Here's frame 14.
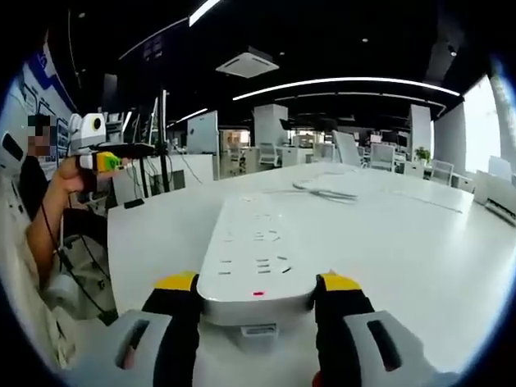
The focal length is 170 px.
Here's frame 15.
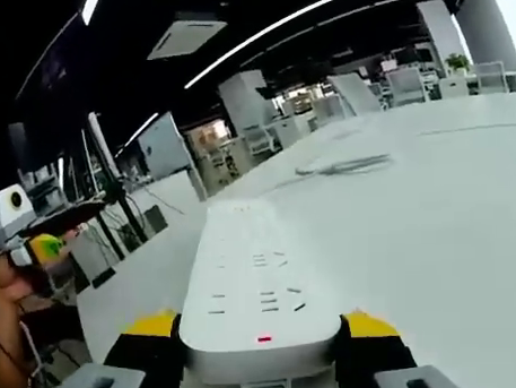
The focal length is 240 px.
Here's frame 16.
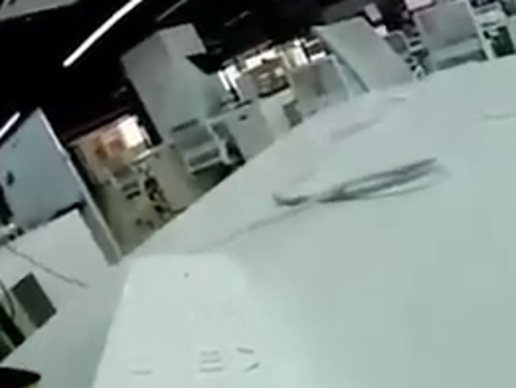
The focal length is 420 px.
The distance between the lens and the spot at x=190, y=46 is 249.5 in.
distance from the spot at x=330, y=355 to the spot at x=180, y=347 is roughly 3.2 in
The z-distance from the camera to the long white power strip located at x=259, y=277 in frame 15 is 4.6 in.
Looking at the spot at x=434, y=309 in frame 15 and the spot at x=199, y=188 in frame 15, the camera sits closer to the spot at x=434, y=309 in frame 15.
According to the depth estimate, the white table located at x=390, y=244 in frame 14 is 6.7 in from the camera.
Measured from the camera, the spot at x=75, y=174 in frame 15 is 42.7 in away.
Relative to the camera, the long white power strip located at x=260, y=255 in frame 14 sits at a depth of 4.4 in.
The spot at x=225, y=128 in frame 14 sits 225.4 in from the camera.
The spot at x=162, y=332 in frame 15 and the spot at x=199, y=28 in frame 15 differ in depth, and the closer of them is the spot at x=162, y=332 in frame 15.
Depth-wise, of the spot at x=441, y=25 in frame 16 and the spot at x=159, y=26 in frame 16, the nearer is the spot at x=441, y=25 in frame 16.
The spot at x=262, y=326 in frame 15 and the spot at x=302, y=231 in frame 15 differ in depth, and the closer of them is the spot at x=262, y=326 in frame 15.
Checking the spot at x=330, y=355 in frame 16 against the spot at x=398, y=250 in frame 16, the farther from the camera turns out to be the spot at x=398, y=250 in frame 16.
